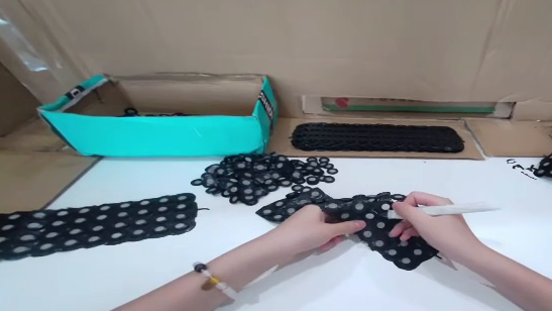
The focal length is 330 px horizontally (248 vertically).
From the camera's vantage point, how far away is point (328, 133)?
635mm

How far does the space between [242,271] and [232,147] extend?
31.6 cm

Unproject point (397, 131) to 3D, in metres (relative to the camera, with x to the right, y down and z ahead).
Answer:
(0.228, -0.069, 0.619)

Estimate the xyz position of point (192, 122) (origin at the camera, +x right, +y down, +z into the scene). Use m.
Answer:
(-0.112, -0.059, 0.570)

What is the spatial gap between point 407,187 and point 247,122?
0.907ft

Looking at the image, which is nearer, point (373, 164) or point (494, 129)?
point (373, 164)

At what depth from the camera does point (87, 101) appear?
0.738m

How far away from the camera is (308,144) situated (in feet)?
2.008

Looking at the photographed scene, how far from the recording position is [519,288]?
0.235 m

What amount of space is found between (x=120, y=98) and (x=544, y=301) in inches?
31.55

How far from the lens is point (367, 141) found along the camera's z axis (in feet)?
1.974

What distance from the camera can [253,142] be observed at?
57.3 cm

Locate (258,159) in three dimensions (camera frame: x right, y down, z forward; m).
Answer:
(-0.025, 0.010, 0.575)

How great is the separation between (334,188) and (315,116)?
0.280 metres

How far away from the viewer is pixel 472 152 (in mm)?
550

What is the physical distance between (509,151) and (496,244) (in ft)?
0.989

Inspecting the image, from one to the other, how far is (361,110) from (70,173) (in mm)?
535

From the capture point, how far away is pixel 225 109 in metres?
0.724

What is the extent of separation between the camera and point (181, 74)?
28.01 inches
